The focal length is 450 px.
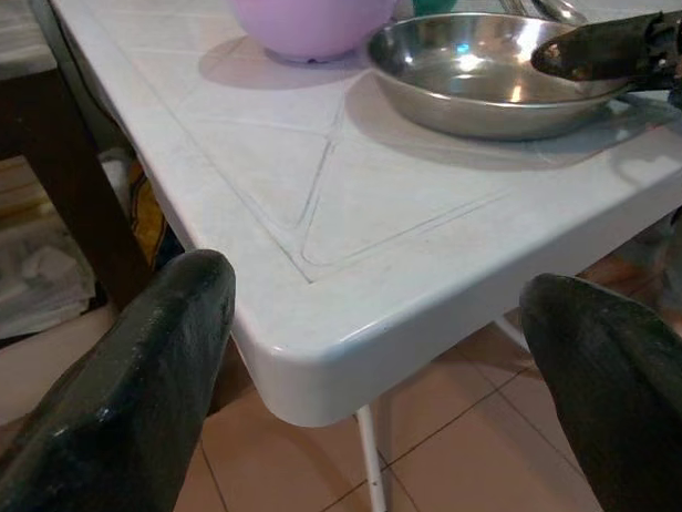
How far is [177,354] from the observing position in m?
0.070

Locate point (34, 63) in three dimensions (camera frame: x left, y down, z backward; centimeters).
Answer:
(26.8, -16.8, -39.3)

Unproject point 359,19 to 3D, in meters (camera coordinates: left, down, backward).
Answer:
(-0.012, -0.158, -0.298)

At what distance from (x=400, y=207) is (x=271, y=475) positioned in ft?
2.484

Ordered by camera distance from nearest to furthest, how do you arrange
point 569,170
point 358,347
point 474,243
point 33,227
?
point 358,347, point 474,243, point 569,170, point 33,227

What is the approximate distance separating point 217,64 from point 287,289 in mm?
252

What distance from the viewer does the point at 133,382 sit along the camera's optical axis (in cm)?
5.9

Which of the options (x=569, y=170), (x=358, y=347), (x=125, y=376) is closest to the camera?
(x=125, y=376)

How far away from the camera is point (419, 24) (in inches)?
12.49

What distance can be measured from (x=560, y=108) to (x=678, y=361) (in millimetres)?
201

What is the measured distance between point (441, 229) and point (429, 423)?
760 mm

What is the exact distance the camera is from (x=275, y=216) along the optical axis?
0.215 m

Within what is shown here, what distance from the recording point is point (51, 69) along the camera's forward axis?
0.404 metres

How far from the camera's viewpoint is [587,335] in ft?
0.256

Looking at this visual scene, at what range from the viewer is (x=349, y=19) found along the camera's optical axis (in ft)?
0.974

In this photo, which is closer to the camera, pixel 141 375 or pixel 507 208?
pixel 141 375

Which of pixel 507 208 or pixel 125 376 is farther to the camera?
pixel 507 208

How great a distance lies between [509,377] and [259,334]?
0.882 metres

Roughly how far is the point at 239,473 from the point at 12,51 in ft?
2.396

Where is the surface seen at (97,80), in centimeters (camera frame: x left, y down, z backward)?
(19.5, -14.1, -36.0)

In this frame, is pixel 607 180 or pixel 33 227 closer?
pixel 607 180

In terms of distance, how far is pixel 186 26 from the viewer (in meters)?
0.426

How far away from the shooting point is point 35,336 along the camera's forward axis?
80.8 centimetres
